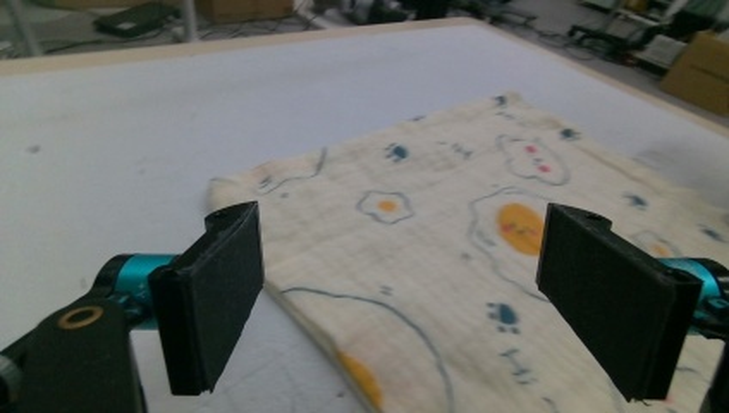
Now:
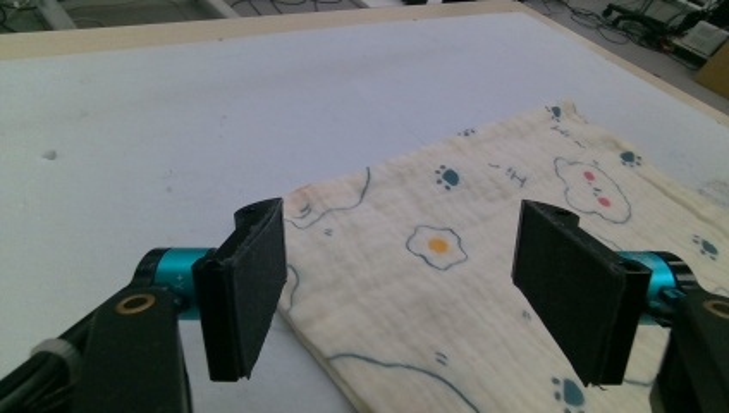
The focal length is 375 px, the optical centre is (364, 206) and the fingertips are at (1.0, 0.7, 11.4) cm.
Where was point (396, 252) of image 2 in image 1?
[347, 211]
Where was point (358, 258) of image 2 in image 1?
[312, 216]
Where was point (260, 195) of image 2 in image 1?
[226, 173]
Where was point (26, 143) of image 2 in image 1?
[12, 140]
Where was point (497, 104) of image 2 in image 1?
[447, 96]
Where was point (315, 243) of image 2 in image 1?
[272, 204]
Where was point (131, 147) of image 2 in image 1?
[107, 140]
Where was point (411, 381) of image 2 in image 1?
[358, 307]
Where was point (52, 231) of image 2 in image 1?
[34, 207]
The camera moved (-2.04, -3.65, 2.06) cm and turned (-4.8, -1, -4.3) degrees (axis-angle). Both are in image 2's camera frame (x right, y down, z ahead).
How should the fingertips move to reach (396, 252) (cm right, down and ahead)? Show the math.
Match in image 1: (347, 211)
Lens distortion: small
Corrected for the turn = (347, 211) rotated by (4.8, 1, 4.3) degrees = (354, 179)
Parallax in y = 179 - 252 = -73 px
Pixels from centre = 179 - 206 = -27 px
Depth = (focal length × move down - pixels from centre × move ahead) / parallax = (375 × (-3.65) - (-27) × 2.06) / (-73) = (-1368.75 - (-55.62)) / (-73) = -1313.13 / (-73) = 18.0 cm
Right of the camera = (x - centre x) × depth / focal length = (396 - 364) × 18.0 / 375 = 1.5 cm
Down from the camera = (y - centre y) × depth / focal length = (252 - 206) × 18.0 / 375 = 2.2 cm
From the fingertips = (right, down, depth) - fingertips = (1.5, 2.2, 18.0) - (1.0, 0.7, 11.4) = (0.5, 1.5, 6.6) cm
Between the fingers? no
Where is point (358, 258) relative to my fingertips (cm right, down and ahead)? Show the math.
Match in image 1: (312, 216)
Lens distortion: small
Corrected for the turn = (312, 216) rotated by (4.8, 1, 4.3) degrees = (319, 181)
Parallax in y = 181 - 258 = -77 px
Pixels from centre = 181 - 206 = -25 px
Depth = (focal length × move down - pixels from centre × move ahead) / parallax = (375 × (-3.65) - (-25) × 2.06) / (-77) = (-1368.75 - (-51.5)) / (-77) = -1317.25 / (-77) = 17.1 cm
Right of the camera = (x - centre x) × depth / focal length = (358 - 364) × 17.1 / 375 = -0.3 cm
Down from the camera = (y - centre y) × depth / focal length = (258 - 206) × 17.1 / 375 = 2.4 cm
From the fingertips = (right, down, depth) - fingertips = (-0.3, 2.4, 17.1) - (1.0, 0.7, 11.4) = (-1.3, 1.7, 5.7) cm
Between the fingers? no
